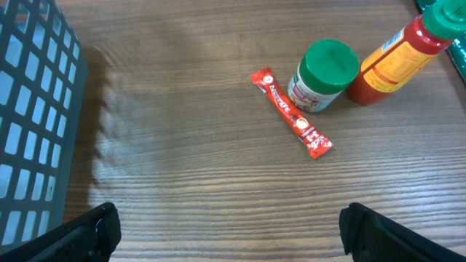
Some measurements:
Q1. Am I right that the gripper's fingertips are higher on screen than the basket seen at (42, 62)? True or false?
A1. False.

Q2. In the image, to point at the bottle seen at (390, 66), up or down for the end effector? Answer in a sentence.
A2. Move the hand up.

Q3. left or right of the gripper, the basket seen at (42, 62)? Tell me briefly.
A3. My answer: left.

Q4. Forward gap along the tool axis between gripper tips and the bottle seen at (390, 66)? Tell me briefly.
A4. About 215 mm.

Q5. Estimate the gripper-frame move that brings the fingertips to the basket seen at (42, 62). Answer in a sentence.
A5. The fingertips will meet the basket seen at (42, 62) after a gripper-frame move of 197 mm left, 30 mm up and 177 mm forward.

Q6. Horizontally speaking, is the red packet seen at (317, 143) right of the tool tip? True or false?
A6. True.

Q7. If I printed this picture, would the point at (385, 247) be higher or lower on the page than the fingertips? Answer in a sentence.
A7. In the picture, the point at (385, 247) appears lower than the fingertips.

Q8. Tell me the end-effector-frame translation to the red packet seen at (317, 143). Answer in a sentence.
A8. Go 116 mm right, 85 mm down and 214 mm forward.

